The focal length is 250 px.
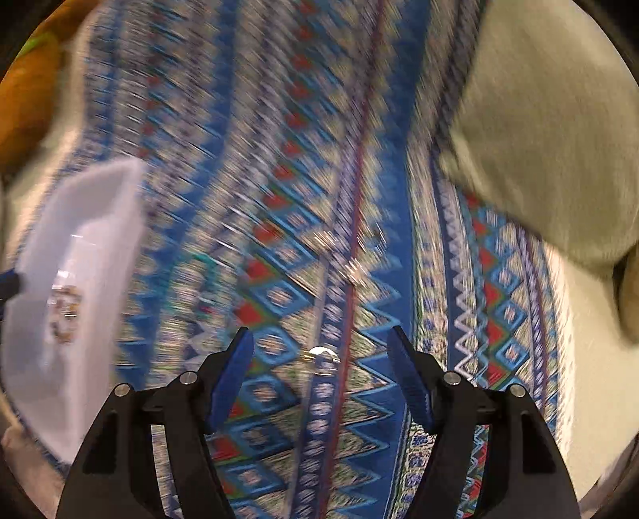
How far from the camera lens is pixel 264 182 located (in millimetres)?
236

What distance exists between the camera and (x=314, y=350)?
0.170 m

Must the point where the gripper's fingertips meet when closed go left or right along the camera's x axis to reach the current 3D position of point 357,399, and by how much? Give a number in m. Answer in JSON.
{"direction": "right", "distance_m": 0.027}

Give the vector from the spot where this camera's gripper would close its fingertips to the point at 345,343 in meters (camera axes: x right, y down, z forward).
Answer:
(0.019, 0.020, 0.042)

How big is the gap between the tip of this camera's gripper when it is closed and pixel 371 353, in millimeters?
60

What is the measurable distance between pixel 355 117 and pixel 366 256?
16.8cm

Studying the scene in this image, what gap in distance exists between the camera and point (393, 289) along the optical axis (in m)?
0.187

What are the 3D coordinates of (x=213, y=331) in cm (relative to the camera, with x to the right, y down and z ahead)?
(-8.2, 5.1, 17.6)

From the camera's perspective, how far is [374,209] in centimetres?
21.9

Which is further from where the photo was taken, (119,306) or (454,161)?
(454,161)

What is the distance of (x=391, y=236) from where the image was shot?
20.7 centimetres

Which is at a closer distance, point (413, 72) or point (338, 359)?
point (338, 359)

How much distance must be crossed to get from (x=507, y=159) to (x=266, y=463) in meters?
0.351

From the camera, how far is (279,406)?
152 millimetres

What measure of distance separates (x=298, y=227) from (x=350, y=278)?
6.4 cm

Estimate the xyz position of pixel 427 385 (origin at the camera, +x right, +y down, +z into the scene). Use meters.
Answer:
(0.037, 0.041, 0.071)

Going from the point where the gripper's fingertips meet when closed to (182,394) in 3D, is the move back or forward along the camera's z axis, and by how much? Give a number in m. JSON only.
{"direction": "back", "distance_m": 0.066}

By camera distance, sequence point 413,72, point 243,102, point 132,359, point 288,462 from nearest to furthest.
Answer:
point 288,462 < point 132,359 < point 413,72 < point 243,102

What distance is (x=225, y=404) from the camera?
73 millimetres

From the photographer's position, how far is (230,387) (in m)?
0.079

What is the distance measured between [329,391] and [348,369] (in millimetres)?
21

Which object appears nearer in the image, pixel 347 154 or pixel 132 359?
pixel 132 359

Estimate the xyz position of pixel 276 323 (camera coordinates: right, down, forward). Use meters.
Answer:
(-0.030, 0.043, 0.179)

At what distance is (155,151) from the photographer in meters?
0.252

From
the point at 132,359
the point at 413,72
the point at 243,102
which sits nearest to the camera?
the point at 132,359

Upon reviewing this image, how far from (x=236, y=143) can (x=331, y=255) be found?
0.592 feet

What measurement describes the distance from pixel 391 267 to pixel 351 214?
0.060 meters
